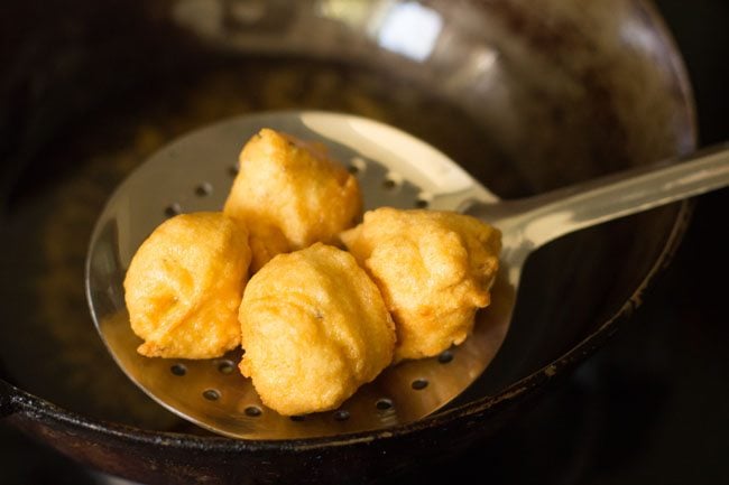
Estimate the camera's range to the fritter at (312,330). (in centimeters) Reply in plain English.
The fritter at (312,330) has a depth from the camera of 34.5 cm.
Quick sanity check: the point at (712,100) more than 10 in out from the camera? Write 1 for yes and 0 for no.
1
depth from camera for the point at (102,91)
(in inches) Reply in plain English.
The estimated depth of the point at (102,91) from the camera is 18.5 in.
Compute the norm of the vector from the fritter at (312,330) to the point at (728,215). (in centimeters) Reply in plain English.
The segment joining the fritter at (312,330) and the point at (728,215) has a length of 19.9 cm.
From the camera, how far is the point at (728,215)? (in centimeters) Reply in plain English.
The point at (728,215) is at a depth of 48.1 cm.
